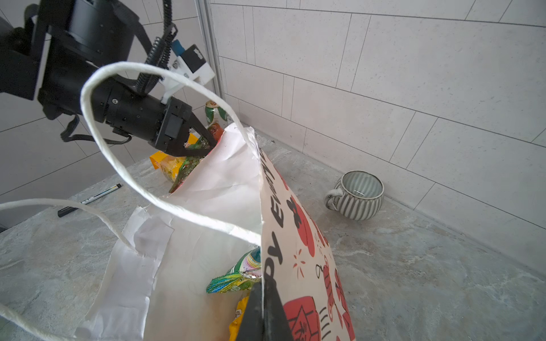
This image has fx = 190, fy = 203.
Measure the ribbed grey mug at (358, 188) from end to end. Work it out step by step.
Actual size ~ 11.0 cm
Opposite edges: (346, 216), (366, 172)
Size in the image = sqrt((366 - 346)**2 + (216 - 172)**2) = 48 px
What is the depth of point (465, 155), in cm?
36.2
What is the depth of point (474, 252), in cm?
38.6
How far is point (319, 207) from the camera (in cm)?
46.9
